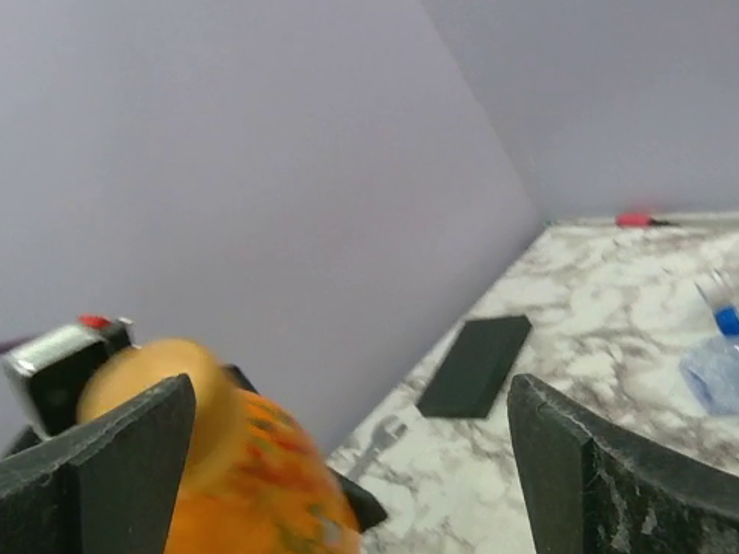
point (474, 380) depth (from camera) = 71.8 centimeters.
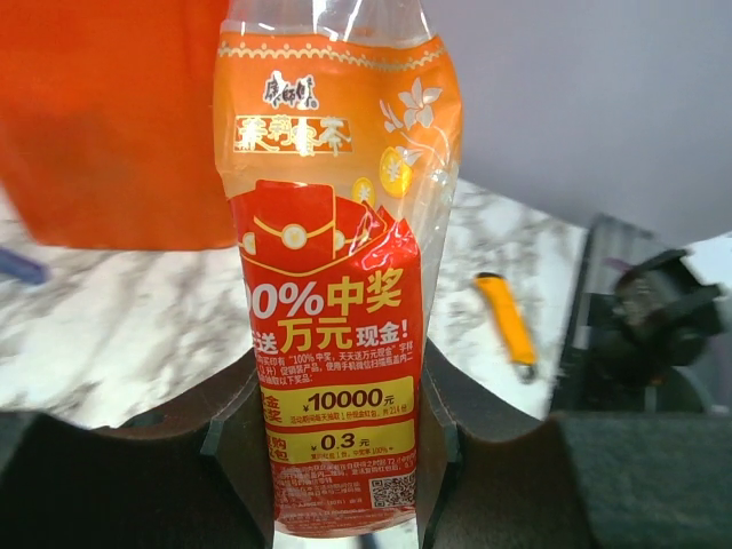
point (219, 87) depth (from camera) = 8.4 centimeters.
